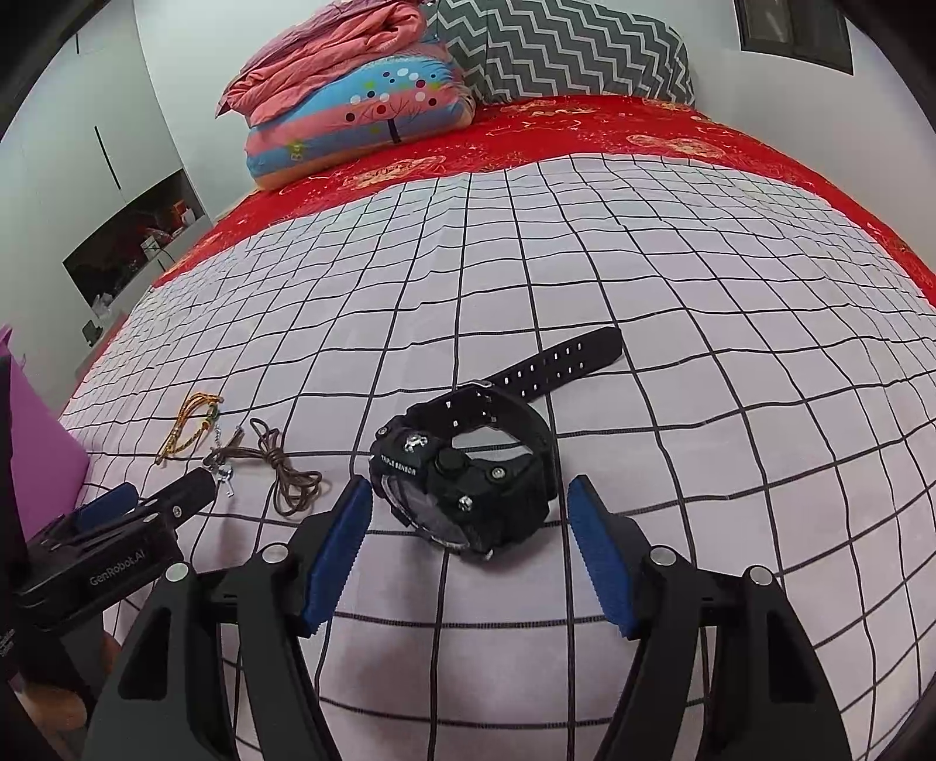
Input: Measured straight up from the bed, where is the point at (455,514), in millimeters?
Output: 37
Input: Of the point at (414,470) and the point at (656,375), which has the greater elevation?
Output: point at (414,470)
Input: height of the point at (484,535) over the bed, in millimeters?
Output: 28
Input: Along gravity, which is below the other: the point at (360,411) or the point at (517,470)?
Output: point at (360,411)
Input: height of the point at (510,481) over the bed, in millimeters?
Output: 40
